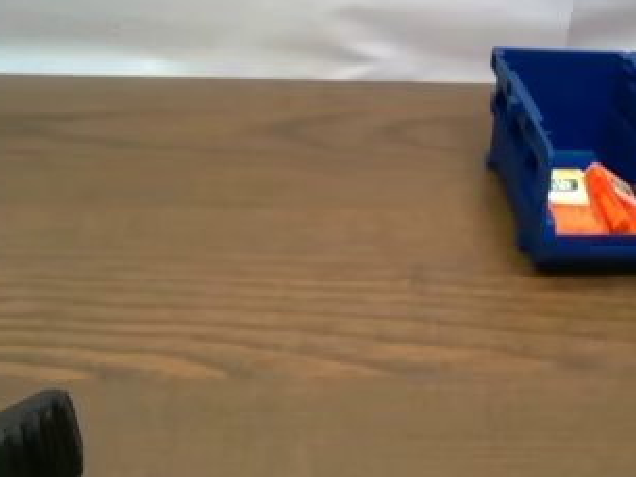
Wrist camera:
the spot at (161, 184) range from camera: 18.8 inches
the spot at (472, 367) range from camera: 13.2 inches
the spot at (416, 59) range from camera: 23.6 inches
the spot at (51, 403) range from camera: 4.0 inches
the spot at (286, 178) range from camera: 19.0 inches
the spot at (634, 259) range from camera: 14.7 inches
